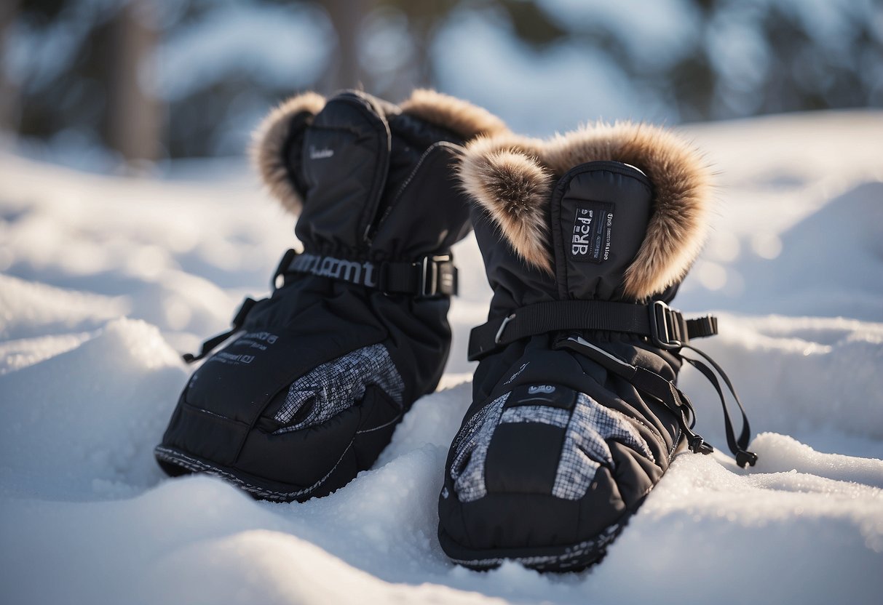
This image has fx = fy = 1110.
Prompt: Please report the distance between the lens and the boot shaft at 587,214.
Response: 26.7 in

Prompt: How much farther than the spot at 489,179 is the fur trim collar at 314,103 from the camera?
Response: 6.8 in

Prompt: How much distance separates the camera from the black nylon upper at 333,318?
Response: 29.9 in

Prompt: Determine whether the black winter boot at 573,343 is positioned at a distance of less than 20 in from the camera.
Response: No

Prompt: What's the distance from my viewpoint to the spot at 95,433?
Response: 30.1 in

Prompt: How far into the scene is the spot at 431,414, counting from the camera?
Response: 29.5 in

